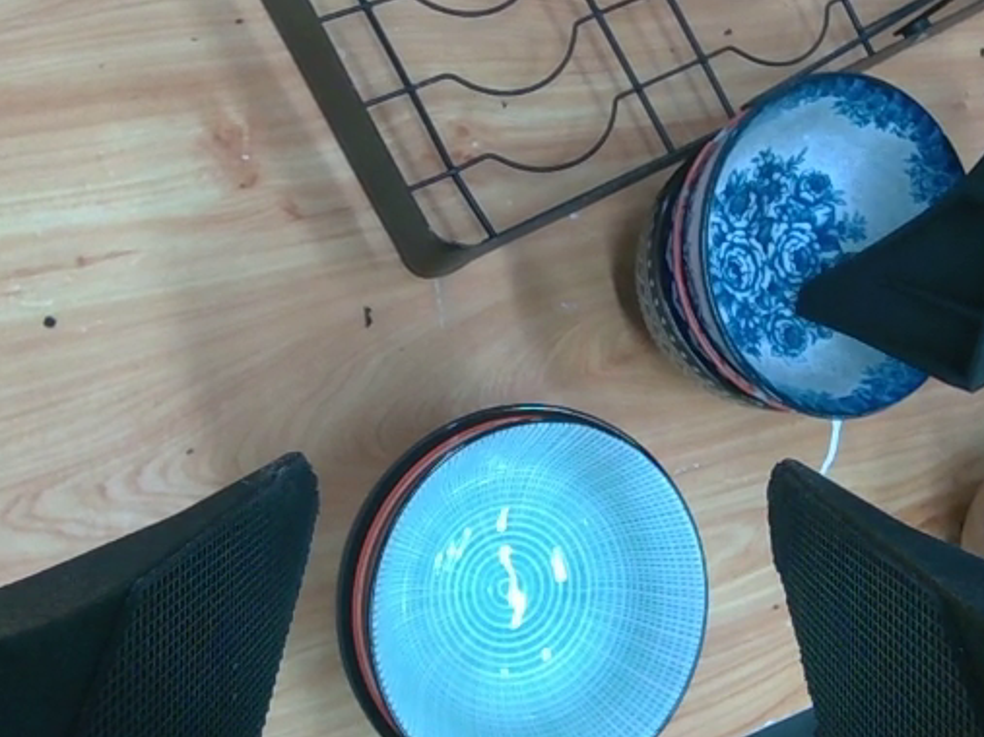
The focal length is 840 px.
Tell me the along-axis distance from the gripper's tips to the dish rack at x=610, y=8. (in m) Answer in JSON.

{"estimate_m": 0.283}

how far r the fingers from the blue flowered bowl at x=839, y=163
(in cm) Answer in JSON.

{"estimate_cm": 23.1}

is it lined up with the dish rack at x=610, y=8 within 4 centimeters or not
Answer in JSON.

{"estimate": false}

